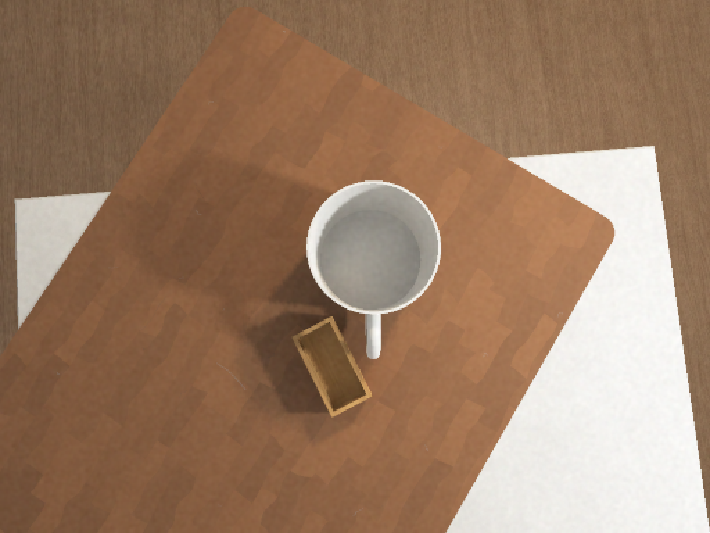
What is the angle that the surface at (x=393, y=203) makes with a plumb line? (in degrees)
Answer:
2°
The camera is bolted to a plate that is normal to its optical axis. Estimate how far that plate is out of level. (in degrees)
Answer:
6°
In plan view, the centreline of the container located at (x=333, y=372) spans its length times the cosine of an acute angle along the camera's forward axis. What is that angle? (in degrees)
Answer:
29°
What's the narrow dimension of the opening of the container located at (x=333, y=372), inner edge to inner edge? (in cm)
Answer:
2.9cm
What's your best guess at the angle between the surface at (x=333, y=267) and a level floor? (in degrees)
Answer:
0°
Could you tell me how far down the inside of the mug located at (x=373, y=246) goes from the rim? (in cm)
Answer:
7.9cm
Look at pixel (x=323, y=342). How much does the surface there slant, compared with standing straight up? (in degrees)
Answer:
90°
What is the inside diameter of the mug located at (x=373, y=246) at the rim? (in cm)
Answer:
9.1cm
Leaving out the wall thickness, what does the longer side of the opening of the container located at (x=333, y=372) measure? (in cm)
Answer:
6.4cm
